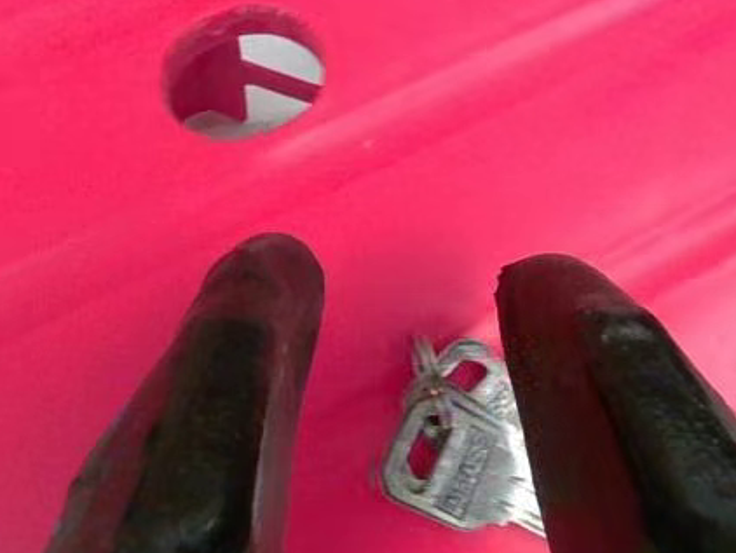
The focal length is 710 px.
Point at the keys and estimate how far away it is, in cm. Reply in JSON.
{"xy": [461, 449], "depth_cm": 10.8}
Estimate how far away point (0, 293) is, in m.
0.12
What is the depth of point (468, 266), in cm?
12.1
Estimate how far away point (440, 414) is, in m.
0.11
